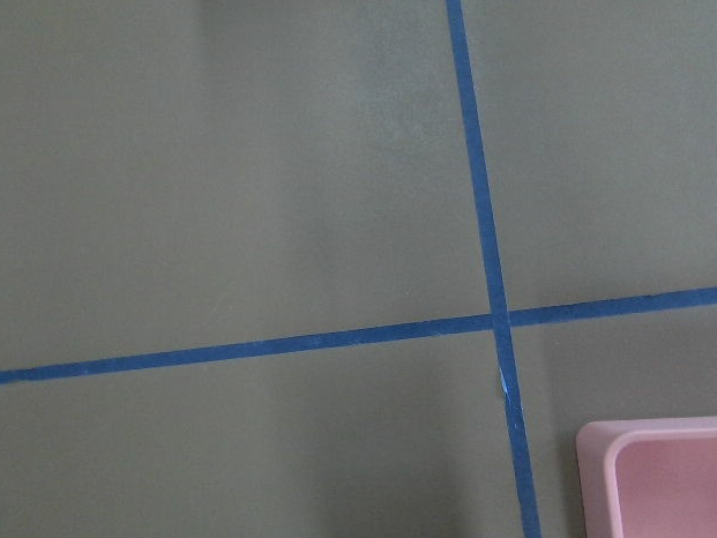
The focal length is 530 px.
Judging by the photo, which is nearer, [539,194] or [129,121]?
[539,194]

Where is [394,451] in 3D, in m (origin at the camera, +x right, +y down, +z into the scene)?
(0.022, 0.115, 0.336)

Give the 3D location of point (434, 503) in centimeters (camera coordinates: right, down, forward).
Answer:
(4.7, 14.4, 32.7)

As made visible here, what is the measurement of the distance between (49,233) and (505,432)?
1.161ft

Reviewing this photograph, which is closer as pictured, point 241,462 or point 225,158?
point 241,462

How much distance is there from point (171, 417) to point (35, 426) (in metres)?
0.105

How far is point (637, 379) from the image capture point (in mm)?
318

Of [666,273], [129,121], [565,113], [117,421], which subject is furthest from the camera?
[129,121]

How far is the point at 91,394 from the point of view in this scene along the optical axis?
1.233 ft

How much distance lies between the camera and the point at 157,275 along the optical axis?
1.248 feet

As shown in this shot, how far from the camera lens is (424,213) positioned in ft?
1.160

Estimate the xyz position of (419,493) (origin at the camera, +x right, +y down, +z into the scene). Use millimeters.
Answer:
(38, 138, 329)

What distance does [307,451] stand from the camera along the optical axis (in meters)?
0.345

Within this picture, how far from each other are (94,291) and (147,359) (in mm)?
66

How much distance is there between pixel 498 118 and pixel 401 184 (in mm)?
77

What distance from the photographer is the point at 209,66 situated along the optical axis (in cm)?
39.8

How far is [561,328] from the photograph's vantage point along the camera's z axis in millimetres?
329

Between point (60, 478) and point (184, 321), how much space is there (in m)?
0.138

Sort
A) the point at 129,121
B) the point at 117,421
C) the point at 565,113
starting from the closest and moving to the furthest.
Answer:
the point at 565,113, the point at 117,421, the point at 129,121

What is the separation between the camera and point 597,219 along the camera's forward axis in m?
0.334

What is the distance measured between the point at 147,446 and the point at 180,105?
0.803ft

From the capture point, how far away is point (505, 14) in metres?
0.364
